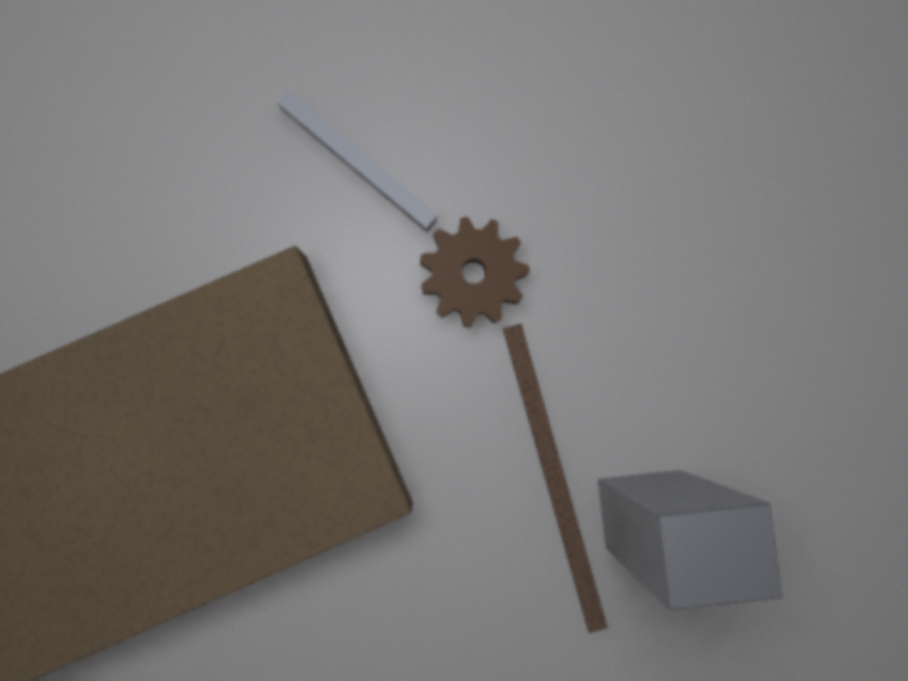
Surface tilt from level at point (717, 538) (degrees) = 0
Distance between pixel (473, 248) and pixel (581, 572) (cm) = 18
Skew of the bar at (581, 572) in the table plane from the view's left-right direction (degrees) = 74
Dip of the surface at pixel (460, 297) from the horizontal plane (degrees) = 1
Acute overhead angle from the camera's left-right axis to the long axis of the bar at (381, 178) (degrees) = 40
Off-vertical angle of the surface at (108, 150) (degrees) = 90
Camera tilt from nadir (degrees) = 3
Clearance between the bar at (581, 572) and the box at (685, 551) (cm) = 1
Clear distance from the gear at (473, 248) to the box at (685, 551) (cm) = 10
